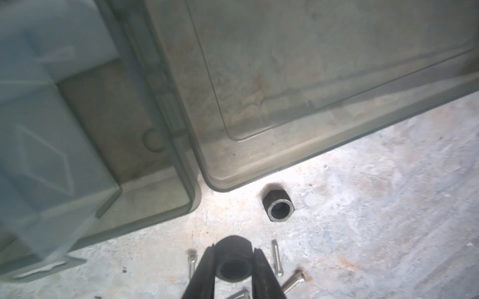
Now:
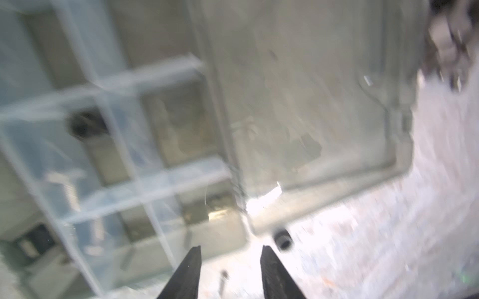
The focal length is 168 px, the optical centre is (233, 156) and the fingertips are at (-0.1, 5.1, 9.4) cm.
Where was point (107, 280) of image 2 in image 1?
out of view
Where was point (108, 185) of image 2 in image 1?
out of view
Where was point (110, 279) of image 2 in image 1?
out of view
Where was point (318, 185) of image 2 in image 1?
[339, 105]
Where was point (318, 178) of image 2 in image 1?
[340, 92]
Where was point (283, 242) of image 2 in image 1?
[277, 206]
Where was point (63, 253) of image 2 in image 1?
out of view
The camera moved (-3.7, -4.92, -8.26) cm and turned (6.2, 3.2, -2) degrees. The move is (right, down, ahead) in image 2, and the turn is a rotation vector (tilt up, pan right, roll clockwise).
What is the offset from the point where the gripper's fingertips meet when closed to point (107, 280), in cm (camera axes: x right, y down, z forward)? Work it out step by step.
In image 1: out of view, so can't triangulate
Estimated depth ≈ 14.8 cm
Right of the camera ≈ -11.2 cm
Down from the camera ≈ 10.2 cm
From the fingertips = (right, down, depth) − fingertips = (-11.2, 10.2, 14.8) − (-0.1, 5.1, 9.4) = (-11.1, 5.1, 5.4) cm
Is that point where the fingertips would close? no
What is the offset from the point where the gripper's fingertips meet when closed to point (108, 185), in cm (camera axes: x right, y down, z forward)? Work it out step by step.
In image 1: out of view, so can't triangulate
Estimated depth ≈ 16.9 cm
Right of the camera ≈ -12.6 cm
Down from the camera ≈ 2.6 cm
From the fingertips = (right, down, depth) − fingertips = (-12.6, 2.6, 16.9) − (-0.1, 5.1, 9.4) = (-12.5, -2.5, 7.5) cm
Is that point where the fingertips would close? no
